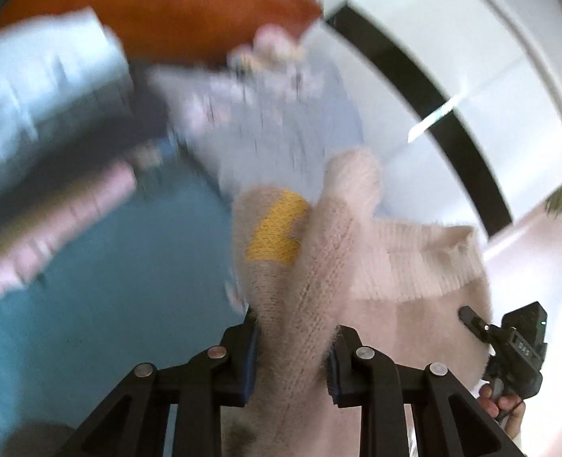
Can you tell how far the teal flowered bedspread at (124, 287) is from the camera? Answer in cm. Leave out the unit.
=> 30.3
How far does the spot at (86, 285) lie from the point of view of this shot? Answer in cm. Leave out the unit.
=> 25.9
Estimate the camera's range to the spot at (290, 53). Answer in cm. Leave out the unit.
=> 77.2
